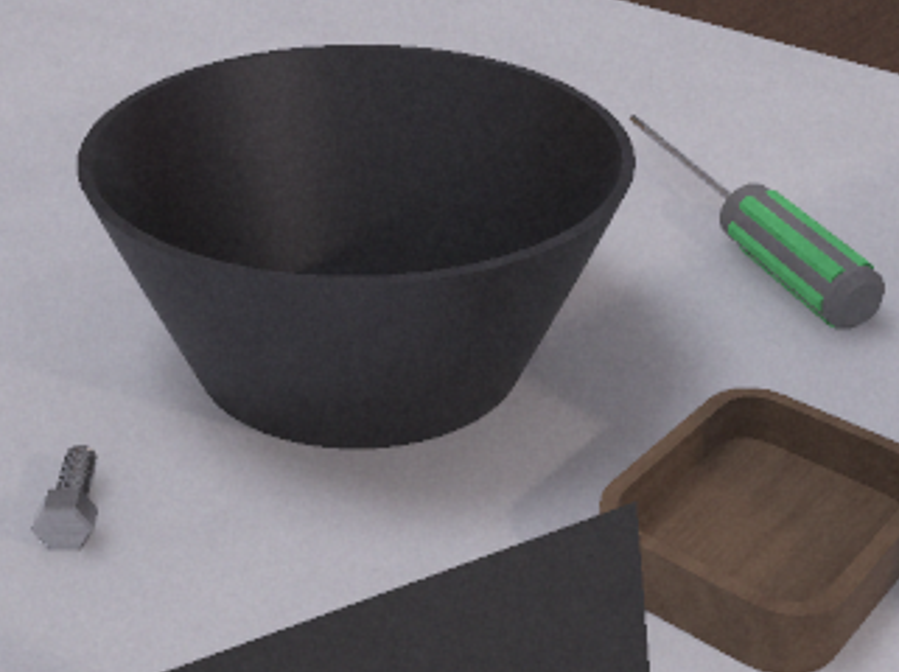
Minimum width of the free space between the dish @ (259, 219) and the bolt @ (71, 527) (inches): 1.3
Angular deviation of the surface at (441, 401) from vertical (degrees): 23
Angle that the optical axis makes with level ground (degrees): 33
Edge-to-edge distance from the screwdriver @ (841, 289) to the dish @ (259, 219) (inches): 2.8
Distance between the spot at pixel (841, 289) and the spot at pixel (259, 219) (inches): 6.7
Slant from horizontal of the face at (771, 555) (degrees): 0
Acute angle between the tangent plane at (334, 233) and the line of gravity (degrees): 23
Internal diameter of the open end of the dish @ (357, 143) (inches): 5.4
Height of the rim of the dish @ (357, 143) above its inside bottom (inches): 2.4
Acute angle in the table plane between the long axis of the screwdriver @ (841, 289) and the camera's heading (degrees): 22
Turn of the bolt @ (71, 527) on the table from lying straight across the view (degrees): 86
